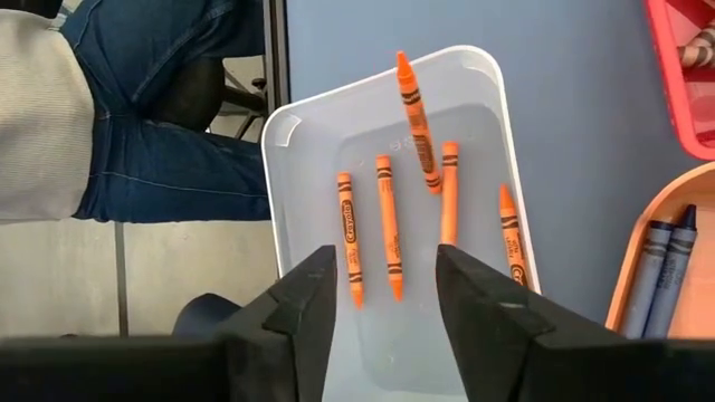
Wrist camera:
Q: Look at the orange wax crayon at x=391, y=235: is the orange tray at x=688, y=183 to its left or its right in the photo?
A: right
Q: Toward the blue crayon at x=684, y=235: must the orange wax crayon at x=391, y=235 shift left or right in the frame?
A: right
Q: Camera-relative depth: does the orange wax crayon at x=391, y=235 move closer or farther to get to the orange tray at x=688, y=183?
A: closer
